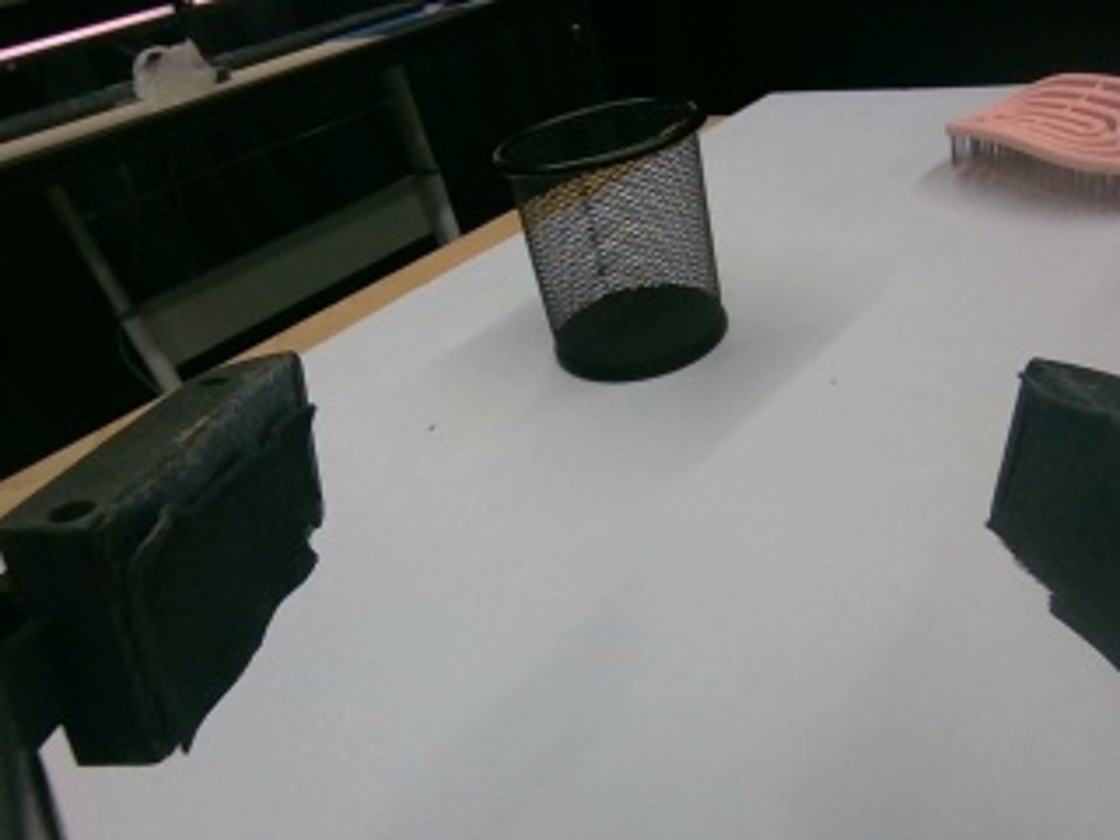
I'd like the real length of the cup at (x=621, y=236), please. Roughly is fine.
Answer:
Around 5 inches.
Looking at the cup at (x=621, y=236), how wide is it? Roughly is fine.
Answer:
Around 3 inches.
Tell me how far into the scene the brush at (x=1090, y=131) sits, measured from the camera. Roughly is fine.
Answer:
Around 15 inches.
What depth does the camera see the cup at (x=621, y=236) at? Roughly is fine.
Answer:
Around 12 inches.
